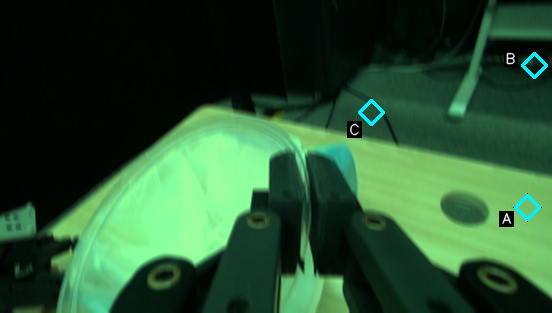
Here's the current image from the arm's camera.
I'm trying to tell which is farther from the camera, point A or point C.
Point C.
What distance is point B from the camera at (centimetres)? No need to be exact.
155 centimeters.
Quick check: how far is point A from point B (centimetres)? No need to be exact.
177 centimeters.
